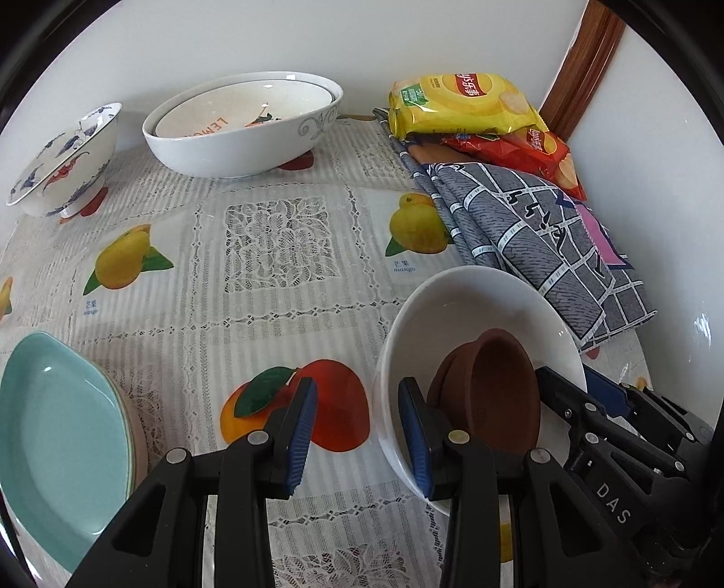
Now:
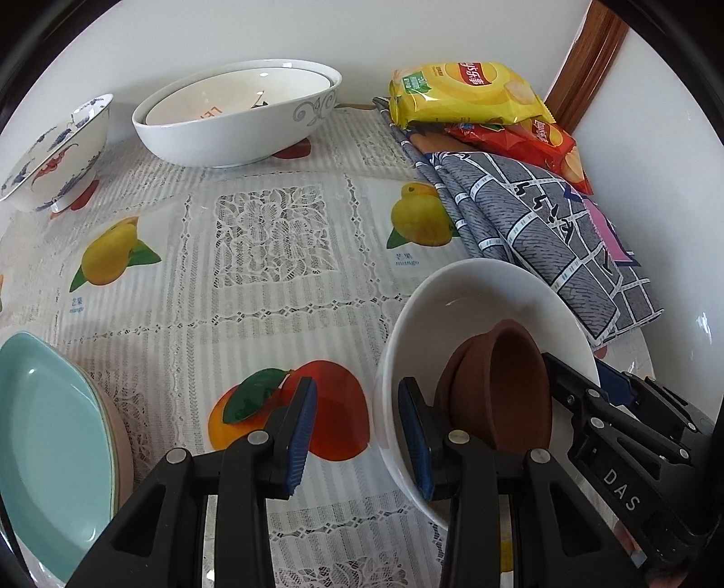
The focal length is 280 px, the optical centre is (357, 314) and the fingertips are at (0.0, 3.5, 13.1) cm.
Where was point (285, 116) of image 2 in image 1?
[290, 131]
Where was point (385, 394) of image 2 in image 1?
[383, 392]
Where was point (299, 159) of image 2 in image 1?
[303, 170]
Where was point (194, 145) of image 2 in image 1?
[203, 158]
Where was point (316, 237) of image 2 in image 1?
[320, 246]
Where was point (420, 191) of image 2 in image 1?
[417, 201]
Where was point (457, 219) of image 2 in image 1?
[452, 228]
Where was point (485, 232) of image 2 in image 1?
[477, 240]
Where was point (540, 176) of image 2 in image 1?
[533, 184]
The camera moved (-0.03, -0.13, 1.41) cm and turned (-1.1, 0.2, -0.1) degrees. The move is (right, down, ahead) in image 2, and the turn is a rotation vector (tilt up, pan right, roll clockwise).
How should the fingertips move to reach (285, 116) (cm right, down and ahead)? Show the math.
In image 1: (290, 131)
Lens distortion: too large to triangulate
Estimated depth ≈ 15.3 cm
Right of the camera ≈ -5.0 cm
Down from the camera ≈ -13.8 cm
From the fingertips = (right, down, depth) - fingertips = (-5.0, -13.8, 15.3) - (0.0, 3.5, 13.1) = (-5.0, -17.3, 2.2) cm
Between the fingers? no
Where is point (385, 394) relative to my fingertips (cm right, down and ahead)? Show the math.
In image 1: (383, 392)
Lens distortion: small
Corrected for the turn = (383, 392) rotated by (1.1, -0.2, 0.1) degrees = (382, 386)
Shift in y = 386 - 394 = -8 px, too small to triangulate
Estimated depth ≈ 8.2 cm
Right of the camera = (x - centre x) · depth / focal length = (385 - 357) · 8.2 / 280 = 0.8 cm
Down from the camera = (y - centre y) · depth / focal length = (394 - 314) · 8.2 / 280 = 2.3 cm
From the fingertips = (right, down, depth) - fingertips = (0.8, 2.3, 8.2) - (0.0, 3.5, 13.1) = (0.8, -1.2, -4.9) cm
Between the fingers? no
